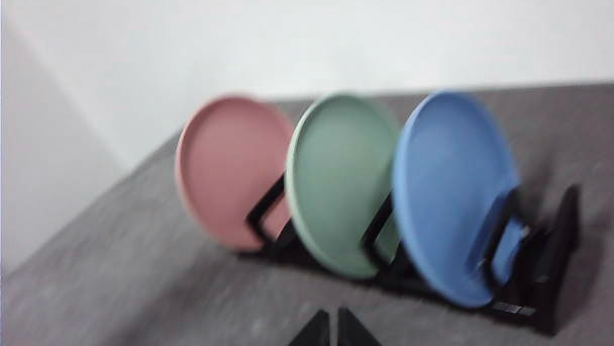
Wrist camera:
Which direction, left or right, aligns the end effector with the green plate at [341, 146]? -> right
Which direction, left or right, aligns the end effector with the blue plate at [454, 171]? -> right
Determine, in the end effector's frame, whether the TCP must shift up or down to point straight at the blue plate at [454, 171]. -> down
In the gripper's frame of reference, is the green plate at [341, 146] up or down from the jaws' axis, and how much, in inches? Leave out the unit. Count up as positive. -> -1.4
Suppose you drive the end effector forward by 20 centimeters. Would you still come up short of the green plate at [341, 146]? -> Yes
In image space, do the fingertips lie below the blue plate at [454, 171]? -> Yes
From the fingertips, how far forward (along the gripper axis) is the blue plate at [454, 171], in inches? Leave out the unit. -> 12.7
